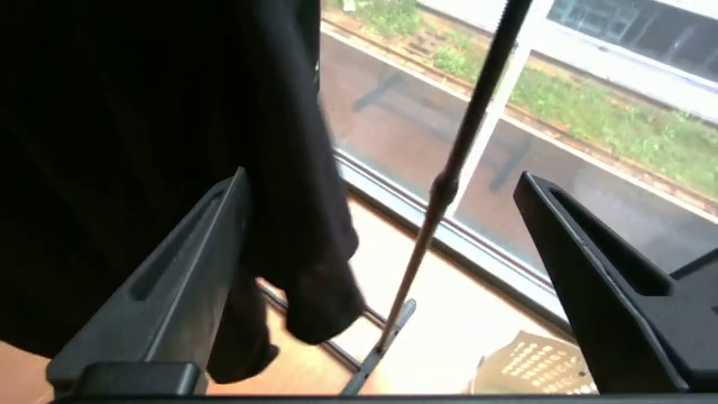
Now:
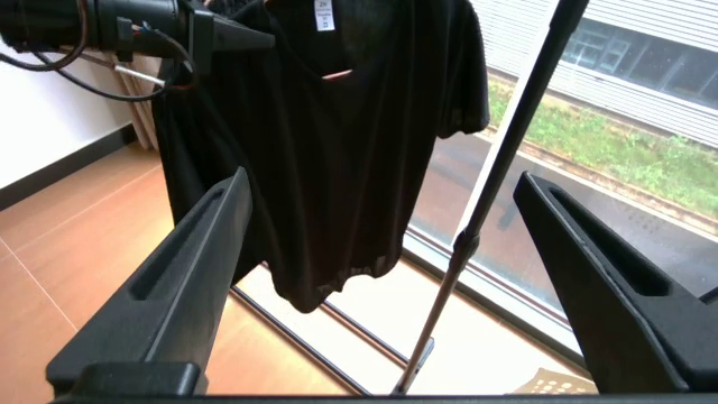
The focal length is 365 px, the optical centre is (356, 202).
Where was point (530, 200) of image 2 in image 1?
on the gripper
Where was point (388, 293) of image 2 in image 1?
[372, 252]
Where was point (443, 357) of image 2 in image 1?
[425, 318]
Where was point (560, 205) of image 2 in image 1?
on the gripper
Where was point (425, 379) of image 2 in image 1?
[405, 339]
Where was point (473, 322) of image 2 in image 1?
[458, 284]
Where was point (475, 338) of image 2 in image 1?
[458, 299]
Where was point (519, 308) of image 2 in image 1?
[506, 270]
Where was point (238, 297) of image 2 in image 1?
hidden
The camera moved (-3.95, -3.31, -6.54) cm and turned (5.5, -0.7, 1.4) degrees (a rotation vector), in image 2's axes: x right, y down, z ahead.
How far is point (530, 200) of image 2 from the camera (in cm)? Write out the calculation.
Match in image 1: it moves with the camera, so can't triangulate
Depth by eye ≈ 12.6 cm
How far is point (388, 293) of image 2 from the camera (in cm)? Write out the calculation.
Match in image 1: (372, 252)
Lens distortion: small
Without the rotation = (372, 252) rotated by (-5.5, 0.7, -1.4) degrees = (378, 288)
Disparity in x = 378 - 388 = -10 px
Pixels from centre = 378 - 356 = 22 px
Depth = (focal length · move right - pixels from centre · move ahead) / disparity = (365 · (-3.95) - 22 · (-6.54)) / (-10) = (-1441.75 - (-143.88)) / (-10) = -1297.87 / (-10) = 129.8 cm
